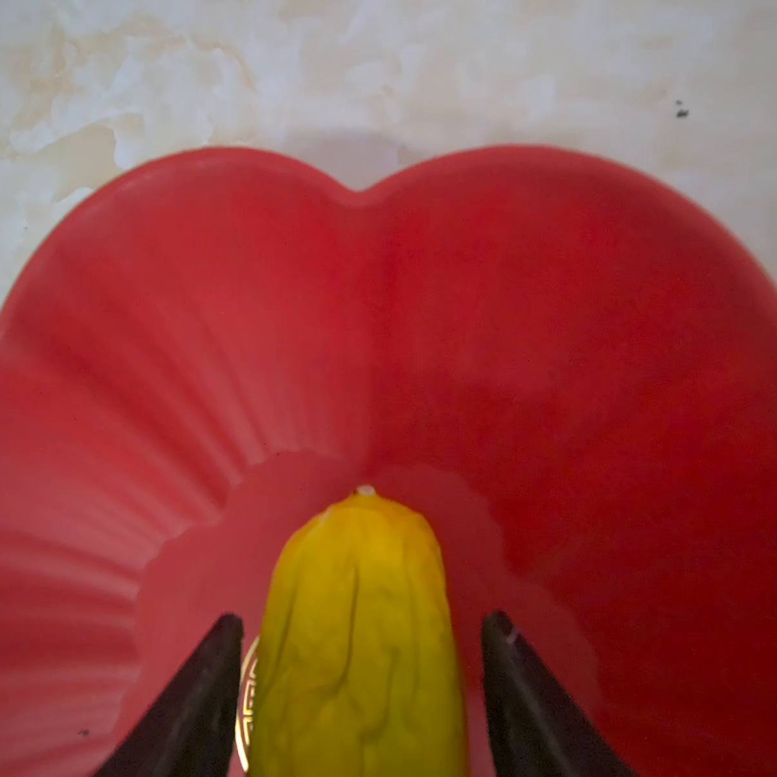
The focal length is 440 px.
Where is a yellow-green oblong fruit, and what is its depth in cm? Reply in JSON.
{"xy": [359, 702], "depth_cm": 7.3}
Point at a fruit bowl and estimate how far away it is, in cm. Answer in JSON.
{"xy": [497, 335], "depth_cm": 9.9}
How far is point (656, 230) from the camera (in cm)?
7.7
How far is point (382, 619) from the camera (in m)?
0.07
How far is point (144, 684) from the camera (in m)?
0.13
